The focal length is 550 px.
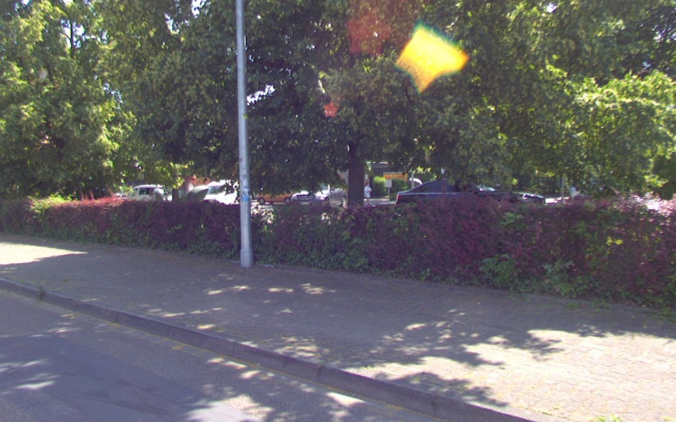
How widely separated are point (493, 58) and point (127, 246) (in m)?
8.20

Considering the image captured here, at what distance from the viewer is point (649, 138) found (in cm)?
888

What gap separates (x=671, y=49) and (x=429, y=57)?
1403 centimetres

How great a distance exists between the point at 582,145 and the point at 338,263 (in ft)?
13.5

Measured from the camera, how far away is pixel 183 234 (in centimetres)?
1033

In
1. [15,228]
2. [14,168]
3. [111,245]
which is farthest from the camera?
[14,168]

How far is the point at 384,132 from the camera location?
319 inches

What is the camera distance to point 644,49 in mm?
7378

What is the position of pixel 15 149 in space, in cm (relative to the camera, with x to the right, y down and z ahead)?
(-927, -172, 1501)

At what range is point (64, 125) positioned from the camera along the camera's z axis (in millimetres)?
15477

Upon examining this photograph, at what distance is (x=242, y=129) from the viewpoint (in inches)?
401

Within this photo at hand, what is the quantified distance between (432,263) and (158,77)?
600 cm

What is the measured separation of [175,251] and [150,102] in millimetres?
2842

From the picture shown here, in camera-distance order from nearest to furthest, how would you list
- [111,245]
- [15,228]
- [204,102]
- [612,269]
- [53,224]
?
[612,269], [204,102], [111,245], [53,224], [15,228]

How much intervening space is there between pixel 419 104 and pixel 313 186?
6.09 meters

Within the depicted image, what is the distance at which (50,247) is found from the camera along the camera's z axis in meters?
12.7

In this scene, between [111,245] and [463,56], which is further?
[111,245]

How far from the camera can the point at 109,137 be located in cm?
1656

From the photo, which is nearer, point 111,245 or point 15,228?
point 111,245

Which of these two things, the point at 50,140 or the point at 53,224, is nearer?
the point at 53,224

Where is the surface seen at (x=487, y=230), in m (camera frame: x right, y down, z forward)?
(1.77, 0.21, 6.87)

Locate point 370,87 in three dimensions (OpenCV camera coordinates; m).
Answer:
(0.42, -1.57, 7.26)

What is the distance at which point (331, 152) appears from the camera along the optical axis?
1094 centimetres
